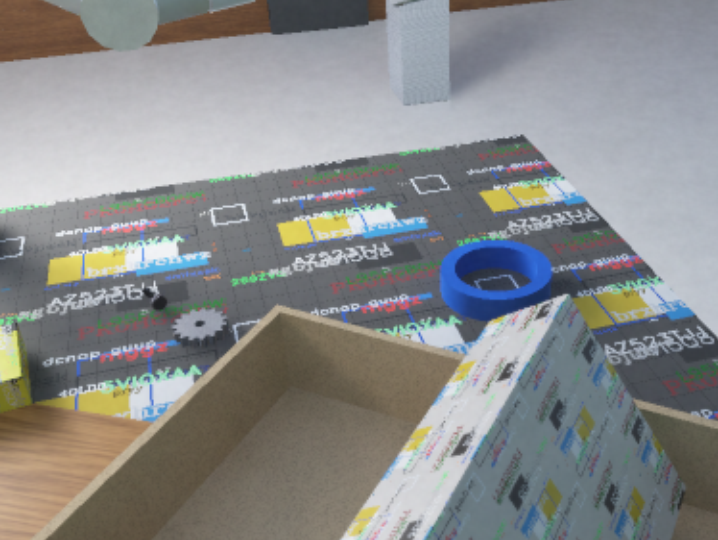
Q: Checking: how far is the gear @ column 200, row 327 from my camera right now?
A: Approx. 76 centimeters
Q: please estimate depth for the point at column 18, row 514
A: Approx. 61 centimeters
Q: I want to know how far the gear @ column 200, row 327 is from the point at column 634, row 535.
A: Approx. 42 centimeters
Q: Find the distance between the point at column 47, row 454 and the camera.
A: Approx. 66 centimeters
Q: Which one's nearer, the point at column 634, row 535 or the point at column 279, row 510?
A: The point at column 634, row 535
